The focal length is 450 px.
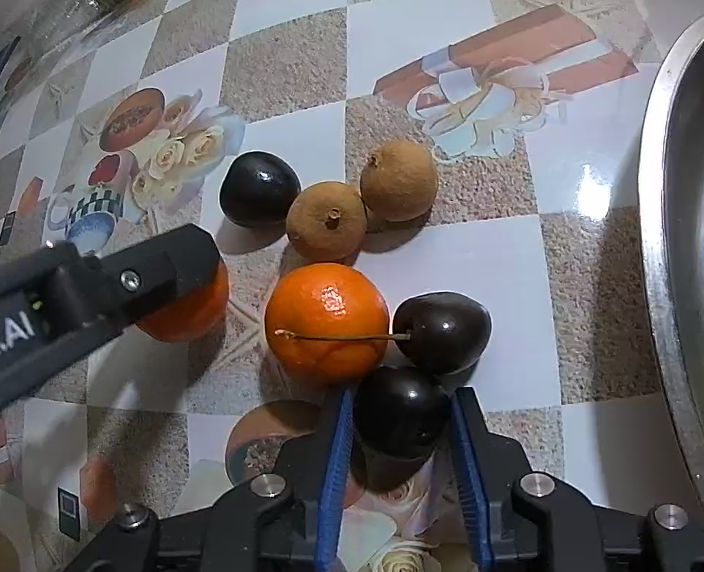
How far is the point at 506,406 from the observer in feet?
0.410

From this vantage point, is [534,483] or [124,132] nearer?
[534,483]

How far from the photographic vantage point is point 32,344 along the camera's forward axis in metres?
0.064

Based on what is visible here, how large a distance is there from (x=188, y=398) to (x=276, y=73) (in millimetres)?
147

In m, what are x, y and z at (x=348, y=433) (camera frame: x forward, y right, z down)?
(0.109, -0.001, 0.037)

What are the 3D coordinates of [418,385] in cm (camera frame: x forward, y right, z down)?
(11.7, 1.8, 2.7)

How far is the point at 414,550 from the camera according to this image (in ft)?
0.397

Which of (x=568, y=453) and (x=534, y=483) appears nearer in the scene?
(x=534, y=483)

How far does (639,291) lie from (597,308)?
0.051ft

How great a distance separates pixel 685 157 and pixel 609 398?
7.9cm

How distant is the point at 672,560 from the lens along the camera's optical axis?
0.048 meters

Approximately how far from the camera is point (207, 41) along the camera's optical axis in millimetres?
217

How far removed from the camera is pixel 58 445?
18.3 cm

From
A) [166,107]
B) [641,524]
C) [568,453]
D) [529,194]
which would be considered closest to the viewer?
[641,524]

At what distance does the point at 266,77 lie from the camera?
0.193m

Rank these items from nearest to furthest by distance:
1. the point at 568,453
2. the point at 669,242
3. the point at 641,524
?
the point at 641,524 → the point at 669,242 → the point at 568,453

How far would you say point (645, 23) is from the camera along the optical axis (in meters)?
0.137

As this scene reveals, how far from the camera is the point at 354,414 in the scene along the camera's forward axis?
0.401 ft

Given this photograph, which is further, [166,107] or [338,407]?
[166,107]

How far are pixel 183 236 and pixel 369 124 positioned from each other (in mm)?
84

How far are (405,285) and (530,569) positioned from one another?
0.322 feet

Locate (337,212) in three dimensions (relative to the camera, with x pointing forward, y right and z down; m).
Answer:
(0.136, -0.004, -0.022)

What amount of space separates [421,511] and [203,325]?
90 mm
